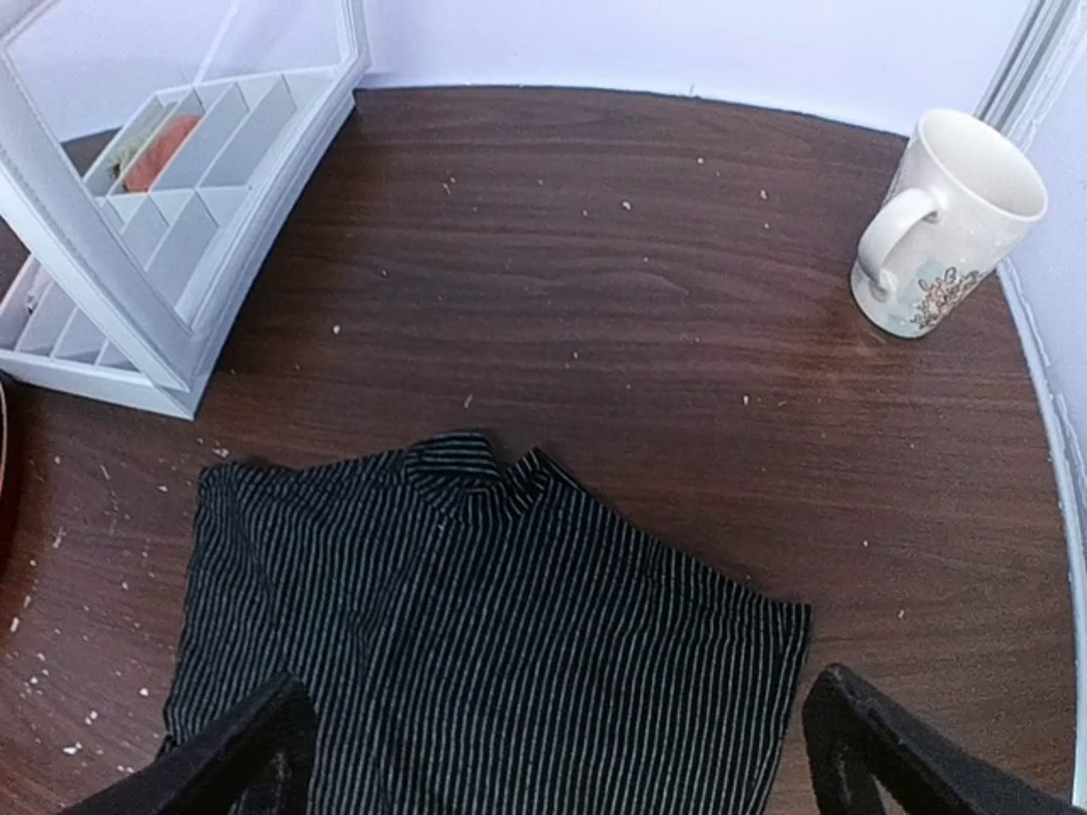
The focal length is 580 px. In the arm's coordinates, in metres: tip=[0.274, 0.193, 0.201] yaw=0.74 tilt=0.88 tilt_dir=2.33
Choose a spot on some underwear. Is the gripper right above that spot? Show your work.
Underwear: at (476, 644)
Spot straight below the gripper: (569, 688)
Error right in the image: about -0.046 m
Error up in the image: about 0.023 m
Image right, in the arm's axes = (cos(yaw), sin(yaw)) = (cos(0.74), sin(0.74)) = (0.738, 0.674)
Image up, in the arm's axes = (-sin(yaw), cos(yaw)) = (-0.674, 0.738)
Move = error right * image right + error up * image up = -0.046 * (0.738, 0.674) + 0.023 * (-0.674, 0.738) = (-0.049, -0.014) m
New position = tip + move = (0.274, 0.193) + (-0.049, -0.014) = (0.225, 0.179) m
Distance to move = sqrt((-0.049)^2 + (-0.014)^2) = 0.051 m
Lined up (within 0.02 m)? 0.051 >= 0.02, so no
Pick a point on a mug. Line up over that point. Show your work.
Mug: at (945, 221)
Spot straight below the gripper: (569, 688)
Error right in the image: about 0.210 m
Error up in the image: about 0.206 m
Image right, in the arm's axes = (cos(yaw), sin(yaw)) = (cos(0.74), sin(0.74)) = (0.738, 0.674)
Image up, in the arm's axes = (-sin(yaw), cos(yaw)) = (-0.674, 0.738)
Move = error right * image right + error up * image up = 0.210 * (0.738, 0.674) + 0.206 * (-0.674, 0.738) = (0.016, 0.294) m
New position = tip + move = (0.274, 0.193) + (0.016, 0.294) = (0.290, 0.487) m
Distance to move = sqrt(0.016^2 + 0.294^2) = 0.294 m
Lined up before moving (within 0.02 m)? 0.294 >= 0.02, so no
